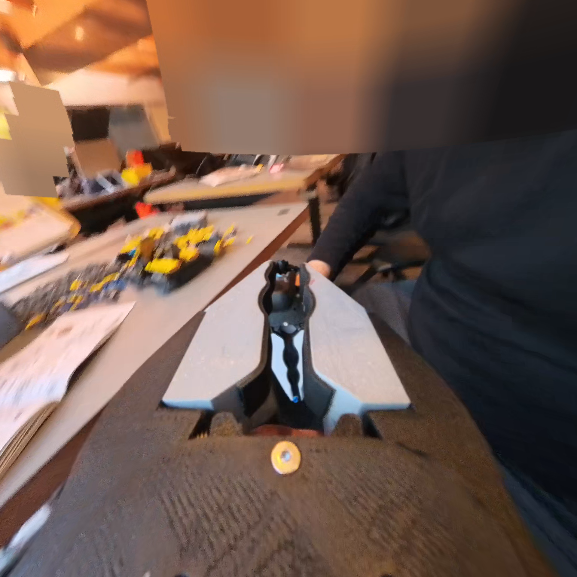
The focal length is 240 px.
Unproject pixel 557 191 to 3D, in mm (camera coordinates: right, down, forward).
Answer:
(178, -64, 160)

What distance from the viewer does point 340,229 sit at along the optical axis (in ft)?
1.51

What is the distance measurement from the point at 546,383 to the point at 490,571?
241 millimetres

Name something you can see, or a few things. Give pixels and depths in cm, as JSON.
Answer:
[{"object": "table", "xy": [265, 224], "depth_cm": 67.6}, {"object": "blue pin", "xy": [294, 398], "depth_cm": 32.6}, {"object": "paper booklet", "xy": [56, 352], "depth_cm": 32.9}]

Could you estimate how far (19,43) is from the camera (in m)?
4.52

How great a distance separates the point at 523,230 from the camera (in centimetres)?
18.5

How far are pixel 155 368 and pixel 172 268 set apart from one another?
0.41 metres

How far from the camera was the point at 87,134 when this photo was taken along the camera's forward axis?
174.3cm

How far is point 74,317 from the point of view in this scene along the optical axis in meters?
0.42

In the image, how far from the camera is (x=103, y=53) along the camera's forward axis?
4284 millimetres

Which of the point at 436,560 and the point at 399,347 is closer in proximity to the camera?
the point at 436,560

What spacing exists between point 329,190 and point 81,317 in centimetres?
163.0

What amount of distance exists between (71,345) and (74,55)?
6.98m

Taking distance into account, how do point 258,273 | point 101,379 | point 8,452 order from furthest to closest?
point 101,379 → point 8,452 → point 258,273

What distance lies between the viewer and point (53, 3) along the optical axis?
3.87 metres

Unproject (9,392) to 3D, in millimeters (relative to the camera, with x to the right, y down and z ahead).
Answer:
(-321, 119, 279)

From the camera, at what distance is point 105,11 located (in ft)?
12.54

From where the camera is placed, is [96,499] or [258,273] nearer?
[96,499]
